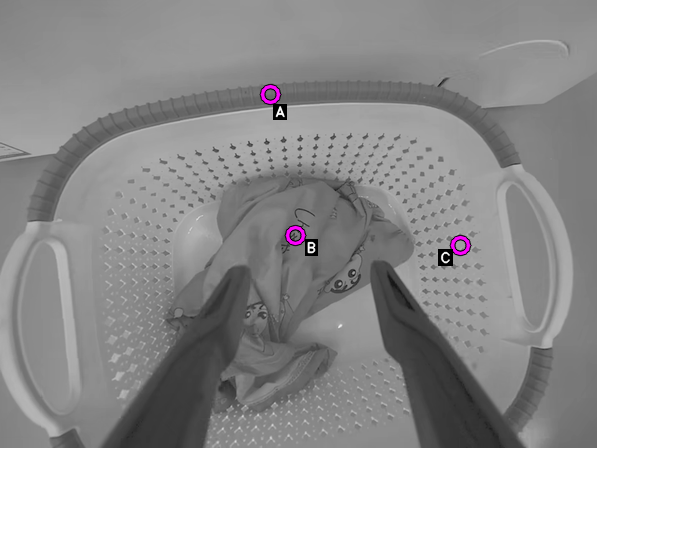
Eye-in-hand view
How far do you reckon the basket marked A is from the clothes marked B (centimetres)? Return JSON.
{"result_cm": 10.7}
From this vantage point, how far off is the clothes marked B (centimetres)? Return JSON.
{"result_cm": 24.1}
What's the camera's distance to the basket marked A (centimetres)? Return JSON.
{"result_cm": 18.3}
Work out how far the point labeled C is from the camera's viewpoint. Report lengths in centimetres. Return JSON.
{"result_cm": 22.9}
